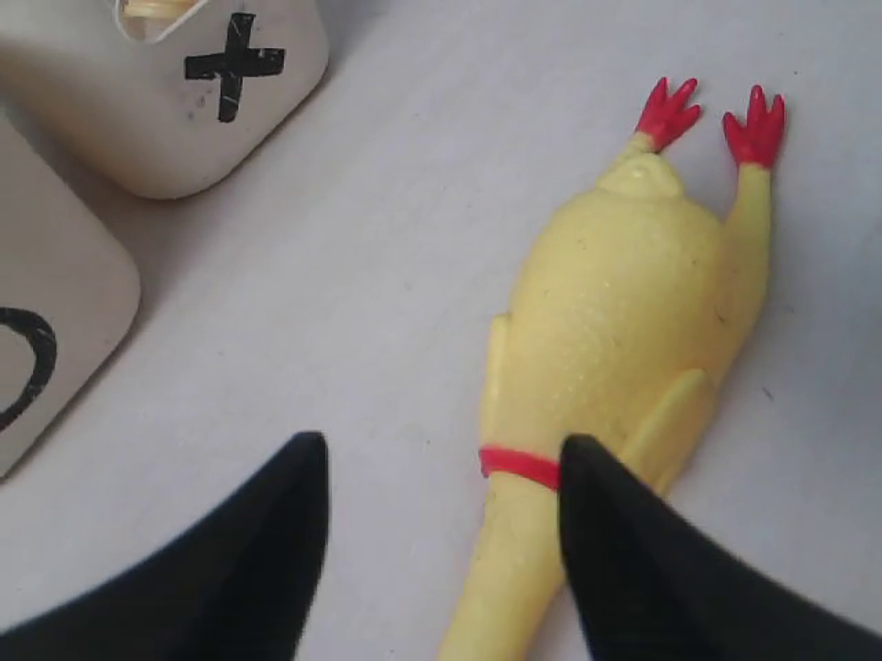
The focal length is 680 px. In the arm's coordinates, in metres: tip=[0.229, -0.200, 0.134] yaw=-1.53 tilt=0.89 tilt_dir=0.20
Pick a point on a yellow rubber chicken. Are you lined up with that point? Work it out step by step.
Yellow rubber chicken: pixel (638, 296)
Going straight down, the gripper lands at: (508, 571)
Error right in the picture ≈ 0.048 m
Error up in the picture ≈ 0.080 m
Picture right, in the arm's axes = (cos(yaw), sin(yaw)) = (cos(-1.53), sin(-1.53)) = (0.041, -0.999)
Picture up, in the arm's axes = (-sin(yaw), cos(yaw)) = (0.999, 0.041)
Move = error right × picture right + error up × picture up = 0.048 × (0.041, -0.999) + 0.080 × (0.999, 0.041) = (0.082, -0.045) m
Goal = tip + move = (0.229, -0.200) + (0.082, -0.045) = (0.311, -0.245) m
Distance to move = √(0.082² + (-0.045)²) = 0.094 m
Lined up (within 0.02 m)? 0.094 ≥ 0.02, so no
